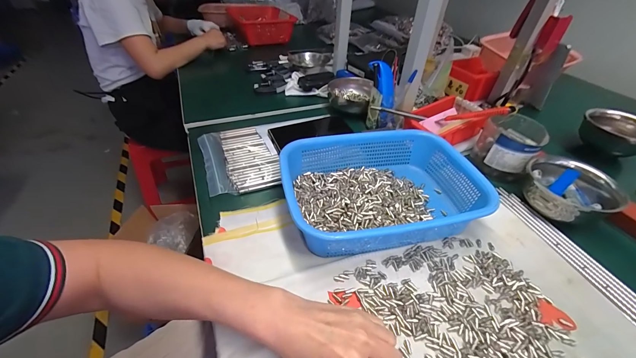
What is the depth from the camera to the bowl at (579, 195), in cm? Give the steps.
Edges: (527, 174), (629, 200)
True span across the line of sight ≈ 16.9 cm
Apparent span = sqrt((629 - 527)^2 + (200 - 174)^2) = 105 px
Focal length ≈ 280 px
Distance from the camera = focal length * true span / apparent span = 280 * 16.9 / 105 = 45.1 cm
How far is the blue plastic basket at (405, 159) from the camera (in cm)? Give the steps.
Edges: (288, 210), (493, 185)
True span across the line of sight ≈ 32.2 cm
Apparent span = sqrt((493 - 288)^2 + (210 - 185)^2) = 207 px
Distance from the camera = focal length * true span / apparent span = 280 * 32.2 / 207 = 43.6 cm
